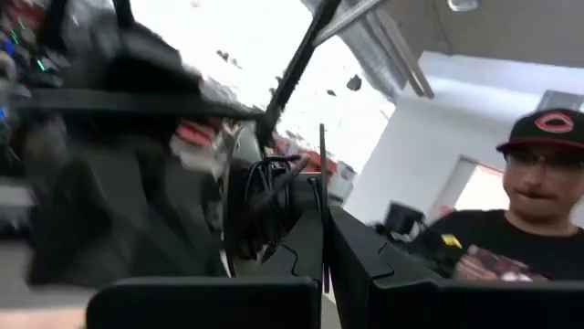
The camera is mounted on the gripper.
The person located at (538, 210) sits 2 ft from the camera.
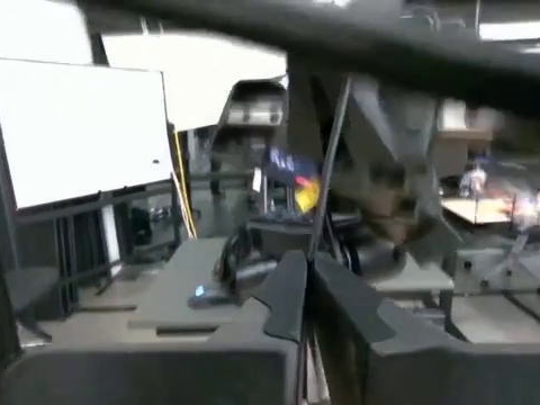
Pixel (149, 135) sits 9 ft from the camera.
